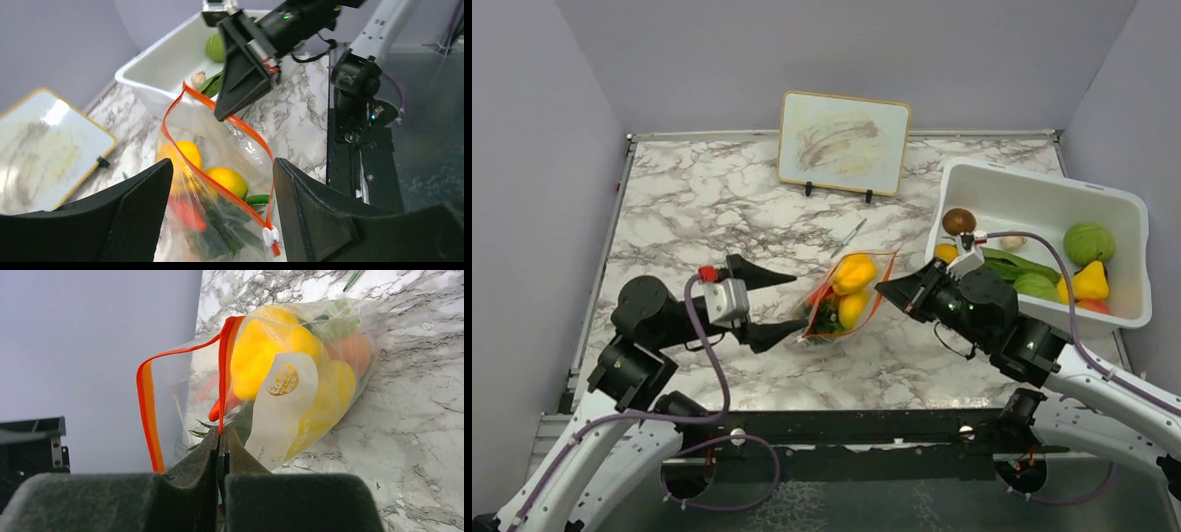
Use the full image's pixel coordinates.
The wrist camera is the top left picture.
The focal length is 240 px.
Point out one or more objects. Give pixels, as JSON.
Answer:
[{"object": "zipper", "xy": [218, 187]}, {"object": "white slider", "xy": [268, 236]}]

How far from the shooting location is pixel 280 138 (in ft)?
1.79

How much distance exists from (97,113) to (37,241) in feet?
2.60

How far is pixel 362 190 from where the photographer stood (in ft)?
1.42

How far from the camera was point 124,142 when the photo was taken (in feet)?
2.05

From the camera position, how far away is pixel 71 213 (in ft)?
0.21

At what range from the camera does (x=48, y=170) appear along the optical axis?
1.653 ft

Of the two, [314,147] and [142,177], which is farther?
[314,147]

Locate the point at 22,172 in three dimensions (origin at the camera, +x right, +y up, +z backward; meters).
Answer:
(-0.434, -0.077, -0.481)

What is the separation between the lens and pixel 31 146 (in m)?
0.50

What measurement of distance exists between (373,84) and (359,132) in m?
0.11

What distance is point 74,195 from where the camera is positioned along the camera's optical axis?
53.6cm

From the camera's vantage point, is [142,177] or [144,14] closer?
[142,177]

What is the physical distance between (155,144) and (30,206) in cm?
27.4

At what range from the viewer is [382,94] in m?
0.58

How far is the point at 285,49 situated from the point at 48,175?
21.29 inches

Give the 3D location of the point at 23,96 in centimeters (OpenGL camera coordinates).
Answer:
(-54.3, 9.6, -60.3)

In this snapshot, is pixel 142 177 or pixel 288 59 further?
pixel 288 59
